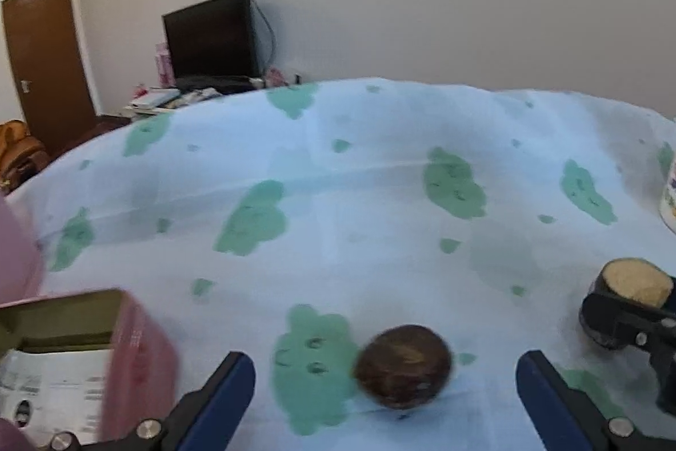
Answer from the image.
Operator: 5.1 cm wide hole, the round dark brown fruit pass or not
Robot: Yes
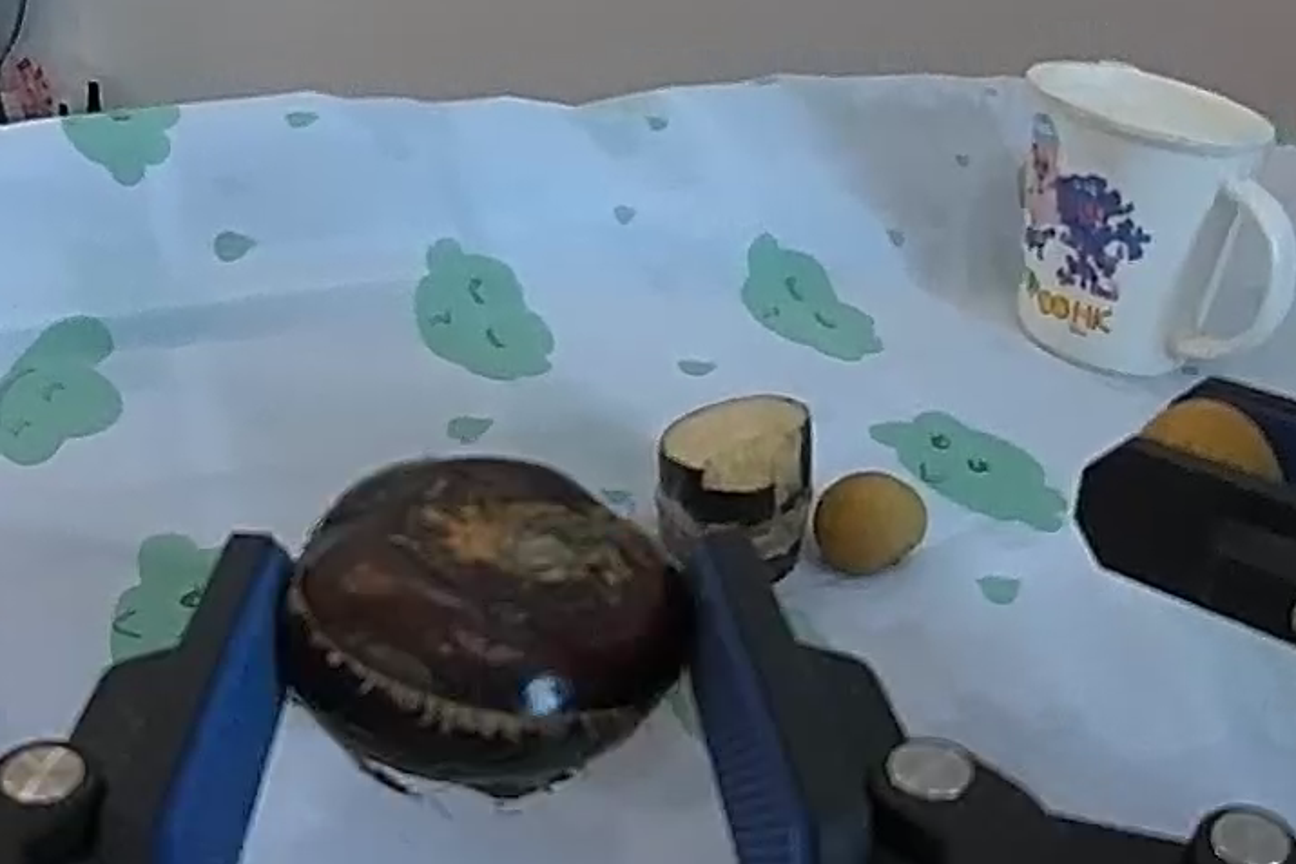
Operator: 9.9 cm wide hole, the dark brown round fruit pass or not
Robot: Yes
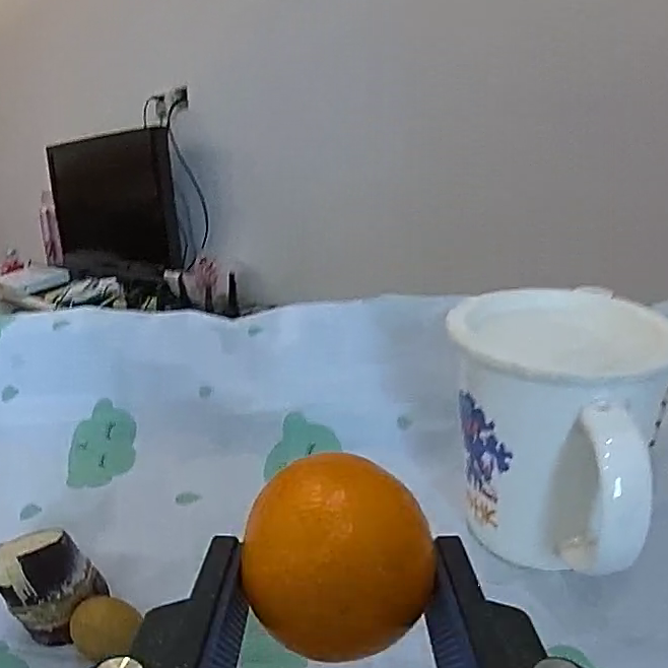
Operator: 1.6 cm wide hole, the orange pass or not
Robot: No
